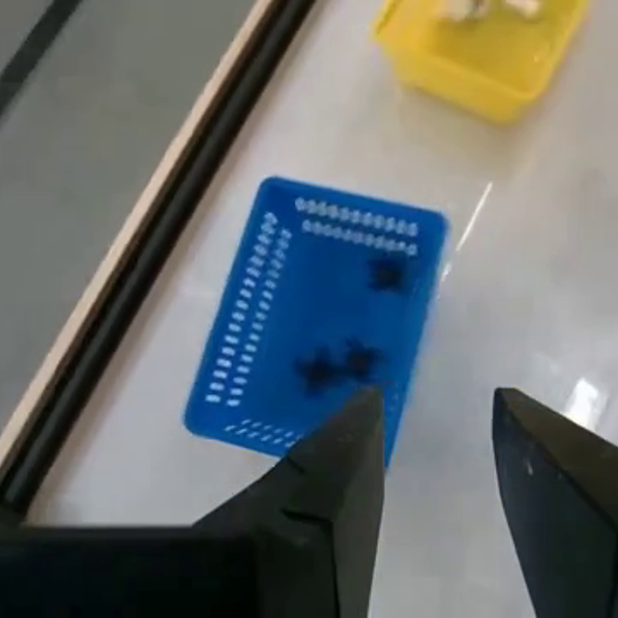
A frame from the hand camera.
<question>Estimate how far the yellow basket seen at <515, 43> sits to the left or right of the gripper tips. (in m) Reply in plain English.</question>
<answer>Centering the tool tip on the yellow basket seen at <515, 43> calls for a sideways translation of 0.079 m right.</answer>
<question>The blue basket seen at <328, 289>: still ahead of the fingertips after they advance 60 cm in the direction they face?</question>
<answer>No</answer>
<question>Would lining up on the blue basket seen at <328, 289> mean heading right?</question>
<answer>No</answer>
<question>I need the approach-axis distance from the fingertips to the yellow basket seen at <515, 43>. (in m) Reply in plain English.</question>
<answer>Only counting the approach direction, the yellow basket seen at <515, 43> is forward of the fingertip plane by 0.343 m.</answer>
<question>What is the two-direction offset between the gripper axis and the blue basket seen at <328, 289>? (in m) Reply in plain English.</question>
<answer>To center the blue basket seen at <328, 289> on the tool axis, the gripper moves 0.051 m left and 0.054 m down.</answer>
